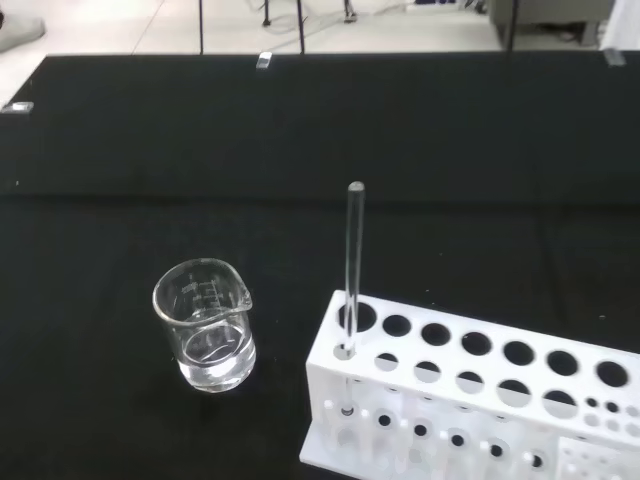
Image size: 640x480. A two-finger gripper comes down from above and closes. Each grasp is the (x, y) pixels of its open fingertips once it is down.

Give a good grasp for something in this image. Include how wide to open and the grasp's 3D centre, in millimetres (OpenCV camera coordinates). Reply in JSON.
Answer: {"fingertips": [[148, 331], [259, 296]], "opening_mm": 90, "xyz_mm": [-94, 58, 487]}

